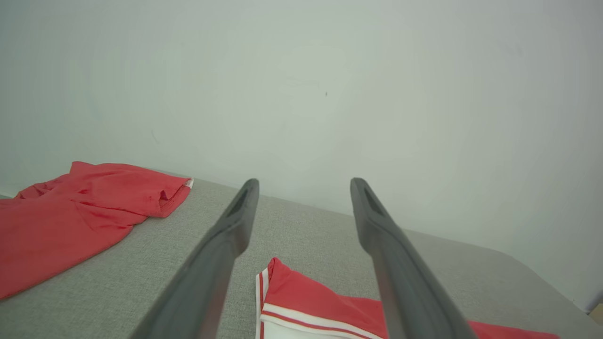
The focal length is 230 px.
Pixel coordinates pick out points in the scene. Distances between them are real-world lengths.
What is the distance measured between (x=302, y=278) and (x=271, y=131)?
0.431m

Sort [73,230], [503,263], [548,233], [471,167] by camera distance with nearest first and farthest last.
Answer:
[73,230], [503,263], [471,167], [548,233]

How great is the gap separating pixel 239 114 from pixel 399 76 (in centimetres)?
42.6

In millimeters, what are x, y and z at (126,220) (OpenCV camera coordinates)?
(-229, 53, 286)

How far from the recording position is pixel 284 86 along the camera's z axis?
1.880 feet

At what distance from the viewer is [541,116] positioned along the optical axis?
0.640m

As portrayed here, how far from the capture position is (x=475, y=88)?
1.981 ft

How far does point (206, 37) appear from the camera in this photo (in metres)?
0.528

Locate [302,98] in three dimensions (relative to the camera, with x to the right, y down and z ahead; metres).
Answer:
(-0.002, -0.209, 0.585)

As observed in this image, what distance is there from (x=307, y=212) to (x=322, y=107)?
0.288 m

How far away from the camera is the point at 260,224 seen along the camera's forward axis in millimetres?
377

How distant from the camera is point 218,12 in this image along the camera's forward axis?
20.25 inches

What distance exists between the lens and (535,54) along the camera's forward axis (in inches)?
23.01

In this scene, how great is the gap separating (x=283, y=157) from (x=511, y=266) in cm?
62.9

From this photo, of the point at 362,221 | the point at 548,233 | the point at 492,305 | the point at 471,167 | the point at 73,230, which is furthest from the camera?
the point at 548,233

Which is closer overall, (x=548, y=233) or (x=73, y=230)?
(x=73, y=230)

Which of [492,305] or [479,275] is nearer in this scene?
[492,305]

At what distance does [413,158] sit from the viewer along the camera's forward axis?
0.656 metres

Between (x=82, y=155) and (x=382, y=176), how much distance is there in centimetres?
84.6

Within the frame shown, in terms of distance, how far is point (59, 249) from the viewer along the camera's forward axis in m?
0.222

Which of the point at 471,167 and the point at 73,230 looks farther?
the point at 471,167

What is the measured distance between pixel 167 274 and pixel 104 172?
212 mm

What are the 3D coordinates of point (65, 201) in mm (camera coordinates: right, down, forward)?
(-294, 28, 264)
